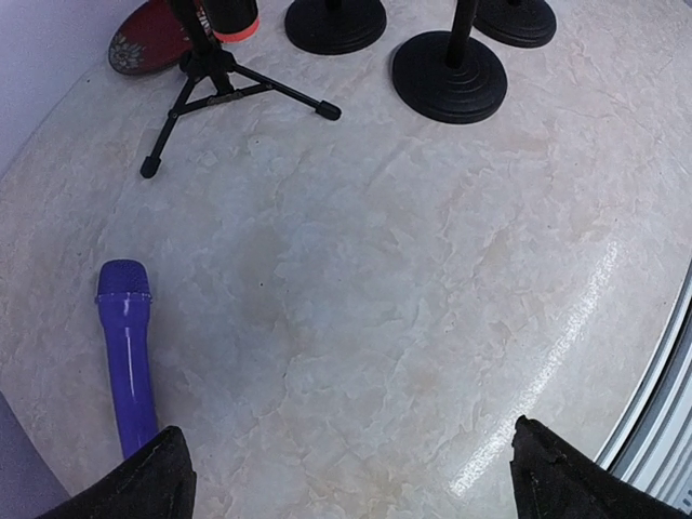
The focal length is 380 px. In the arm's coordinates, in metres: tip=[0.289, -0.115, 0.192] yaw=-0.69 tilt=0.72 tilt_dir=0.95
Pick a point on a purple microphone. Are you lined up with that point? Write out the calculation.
Purple microphone: pixel (128, 357)
Spot straight below the gripper: (367, 392)
Error right in the image ≈ -0.182 m
Error up in the image ≈ 0.022 m
Image right, in the arm's axes = (cos(yaw), sin(yaw)) = (cos(-0.69), sin(-0.69)) = (0.771, -0.637)
Image up, in the arm's axes = (-sin(yaw), cos(yaw)) = (0.637, 0.771)
Move = error right × image right + error up × image up = -0.182 × (0.771, -0.637) + 0.022 × (0.637, 0.771) = (-0.126, 0.133) m
New position = tip + move = (0.289, -0.115) + (-0.126, 0.133) = (0.163, 0.018) m
Length of the move = √((-0.126)² + 0.133²) = 0.183 m
Lined up (within 0.02 m)? 0.183 ≥ 0.02, so no
